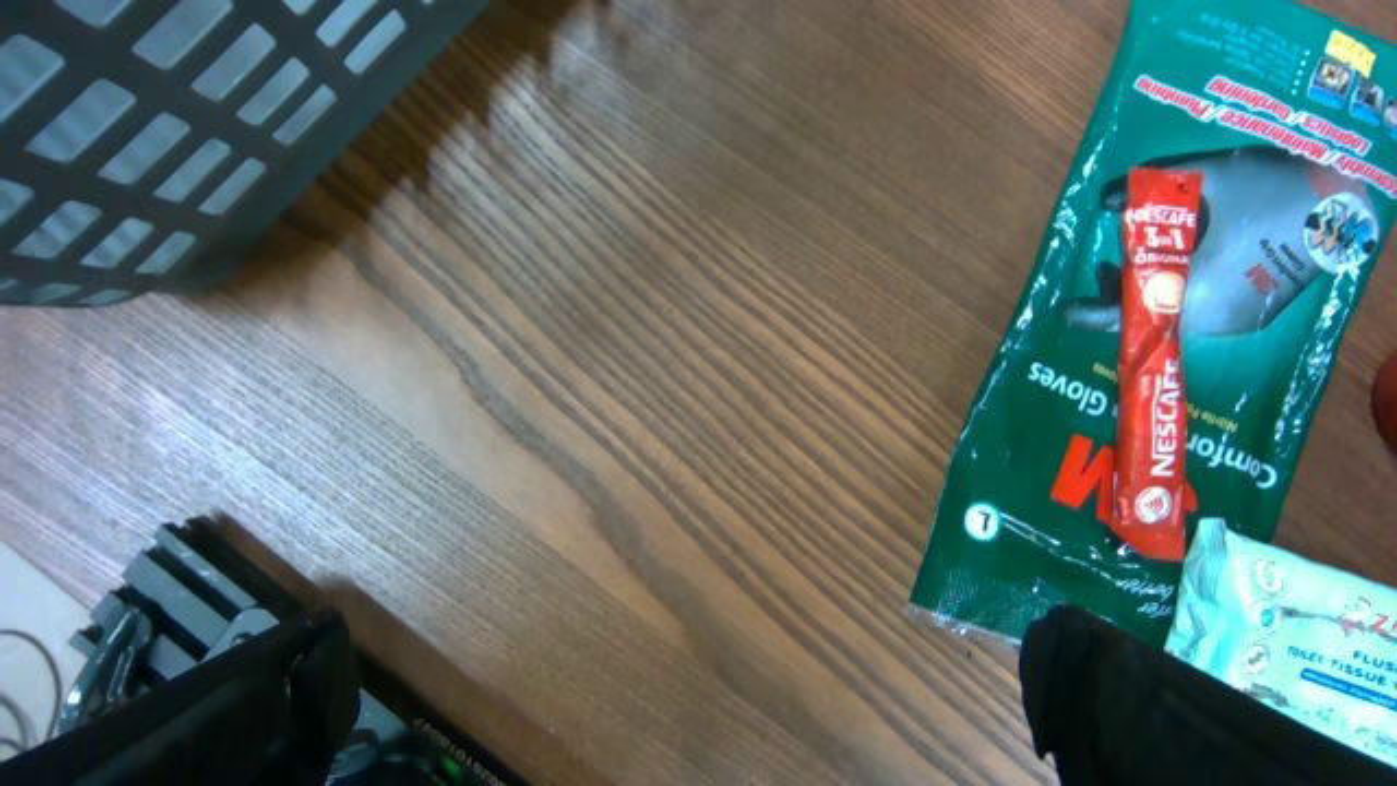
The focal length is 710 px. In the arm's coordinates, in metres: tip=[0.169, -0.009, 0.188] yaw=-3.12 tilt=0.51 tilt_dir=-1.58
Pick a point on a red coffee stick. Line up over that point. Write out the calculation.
Red coffee stick: at (1162, 215)
Where the gripper would land: (691, 502)
Offset right in the image ≈ 0.189 m
Offset up in the image ≈ 0.118 m
Image right, in the arm's axes = (cos(yaw), sin(yaw)) = (cos(-3.12), sin(-3.12)) = (-1.000, -0.022)
Image up, in the arm's axes = (-sin(yaw), cos(yaw)) = (0.022, -1.000)
Move = offset right × image right + offset up × image up = 0.189 × (-1.000, -0.022) + 0.118 × (0.022, -1.000) = (-0.186, -0.122) m
New position = tip + move = (0.169, -0.009) + (-0.186, -0.122) = (-0.017, -0.131) m
Distance to move = √((-0.186)² + (-0.122)²) = 0.222 m
Already lined up (within 0.02 m)? 0.222 ≥ 0.02, so no
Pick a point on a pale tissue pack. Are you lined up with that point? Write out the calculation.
Pale tissue pack: at (1282, 623)
Where the gripper would land: (691, 502)
Offset right in the image ≈ 0.224 m
Offset up in the image ≈ -0.042 m
Image right, in the arm's axes = (cos(yaw), sin(yaw)) = (cos(-3.12), sin(-3.12)) = (-1.000, -0.022)
Image up, in the arm's axes = (-sin(yaw), cos(yaw)) = (0.022, -1.000)
Move = offset right × image right + offset up × image up = 0.224 × (-1.000, -0.022) + (-0.042) × (0.022, -1.000) = (-0.225, 0.037) m
New position = tip + move = (0.169, -0.009) + (-0.225, 0.037) = (-0.056, 0.028) m
Distance to move = √((-0.225)² + 0.037²) = 0.228 m
Lined up (within 0.02 m)? 0.228 ≥ 0.02, so no
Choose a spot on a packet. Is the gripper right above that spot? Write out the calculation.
Packet: at (1245, 94)
Where the gripper would land: (691, 502)
Offset right in the image ≈ 0.226 m
Offset up in the image ≈ 0.168 m
Image right, in the arm's axes = (cos(yaw), sin(yaw)) = (cos(-3.12), sin(-3.12)) = (-1.000, -0.022)
Image up, in the arm's axes = (-sin(yaw), cos(yaw)) = (0.022, -1.000)
Move = offset right × image right + offset up × image up = 0.226 × (-1.000, -0.022) + 0.168 × (0.022, -1.000) = (-0.222, -0.173) m
New position = tip + move = (0.169, -0.009) + (-0.222, -0.173) = (-0.053, -0.182) m
Distance to move = √((-0.222)² + (-0.173)²) = 0.281 m
Lined up (within 0.02 m)? 0.281 ≥ 0.02, so no
